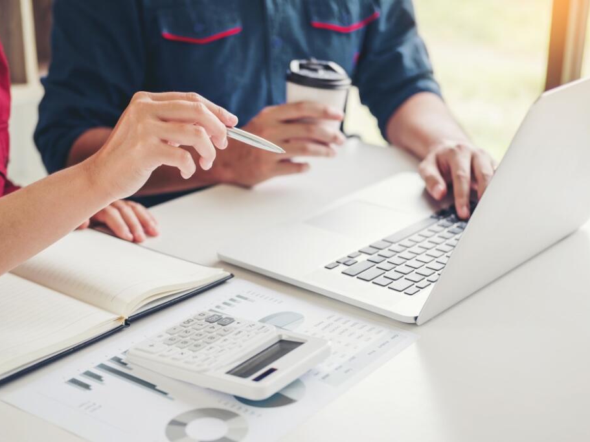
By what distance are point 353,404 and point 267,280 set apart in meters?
0.28

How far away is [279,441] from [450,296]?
30 cm

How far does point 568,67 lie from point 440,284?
1410 mm

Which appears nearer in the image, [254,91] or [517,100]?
[254,91]

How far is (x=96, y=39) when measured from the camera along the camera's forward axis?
131 centimetres

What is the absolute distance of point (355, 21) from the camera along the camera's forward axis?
155cm

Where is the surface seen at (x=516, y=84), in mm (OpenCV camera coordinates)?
(1270, -783, 4059)

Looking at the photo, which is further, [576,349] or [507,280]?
[507,280]

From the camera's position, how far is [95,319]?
74cm

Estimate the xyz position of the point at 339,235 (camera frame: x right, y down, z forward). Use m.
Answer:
(0.06, 0.02, 1.00)

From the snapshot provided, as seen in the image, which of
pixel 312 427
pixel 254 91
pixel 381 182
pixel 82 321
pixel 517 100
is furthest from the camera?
pixel 517 100

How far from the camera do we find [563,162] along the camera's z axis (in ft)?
2.69

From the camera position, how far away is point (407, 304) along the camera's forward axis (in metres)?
0.79

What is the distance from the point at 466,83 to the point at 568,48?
2359 mm

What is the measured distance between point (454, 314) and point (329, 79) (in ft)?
1.47

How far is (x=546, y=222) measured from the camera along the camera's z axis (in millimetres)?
914

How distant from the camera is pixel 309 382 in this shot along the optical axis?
660 millimetres

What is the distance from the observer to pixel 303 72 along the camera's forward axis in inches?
43.8

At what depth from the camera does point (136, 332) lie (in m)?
0.75

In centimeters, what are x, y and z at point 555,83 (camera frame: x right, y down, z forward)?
(73, -38, 197)

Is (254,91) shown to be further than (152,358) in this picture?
Yes

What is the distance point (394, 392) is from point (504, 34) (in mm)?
3711

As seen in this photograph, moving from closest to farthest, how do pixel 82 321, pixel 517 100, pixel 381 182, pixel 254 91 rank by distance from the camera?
pixel 82 321, pixel 381 182, pixel 254 91, pixel 517 100
